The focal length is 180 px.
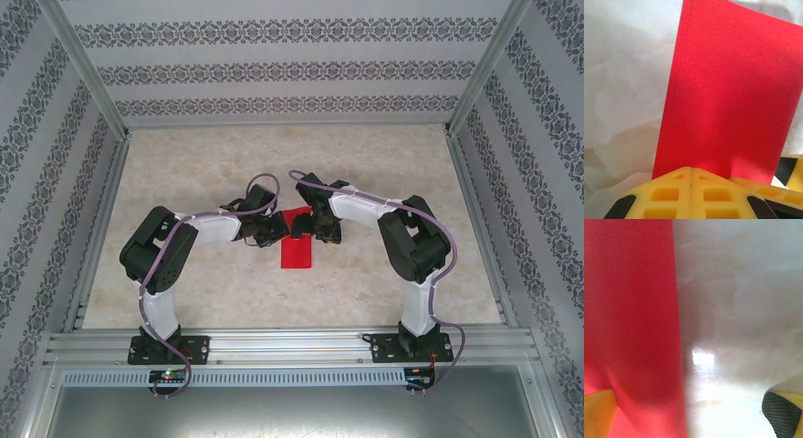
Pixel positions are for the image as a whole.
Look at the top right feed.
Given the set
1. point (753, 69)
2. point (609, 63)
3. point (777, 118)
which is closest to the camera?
point (609, 63)

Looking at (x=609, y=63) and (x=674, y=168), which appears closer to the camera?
(x=609, y=63)

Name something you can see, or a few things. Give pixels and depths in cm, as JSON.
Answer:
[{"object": "sheet", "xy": [739, 100], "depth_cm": 10.6}]

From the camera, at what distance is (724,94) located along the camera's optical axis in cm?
9.9

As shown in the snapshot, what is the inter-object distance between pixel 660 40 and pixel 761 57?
0.204 ft

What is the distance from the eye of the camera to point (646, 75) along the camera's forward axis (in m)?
0.073

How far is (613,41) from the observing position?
6.2cm

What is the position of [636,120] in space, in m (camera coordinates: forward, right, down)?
(0.076, -0.024, 0.005)

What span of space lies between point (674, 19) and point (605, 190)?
7.8cm

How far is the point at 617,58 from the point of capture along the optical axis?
0.213 ft

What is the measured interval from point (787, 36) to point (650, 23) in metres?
0.087

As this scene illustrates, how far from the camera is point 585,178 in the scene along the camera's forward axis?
69 millimetres

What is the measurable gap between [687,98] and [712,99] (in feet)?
0.050

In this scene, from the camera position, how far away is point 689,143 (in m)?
0.096

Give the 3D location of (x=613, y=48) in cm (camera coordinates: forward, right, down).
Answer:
(6.3, -2.8, -2.2)

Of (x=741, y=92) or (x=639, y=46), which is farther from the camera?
(x=741, y=92)

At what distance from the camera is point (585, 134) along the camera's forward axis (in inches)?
2.56

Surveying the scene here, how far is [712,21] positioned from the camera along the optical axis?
8.4cm
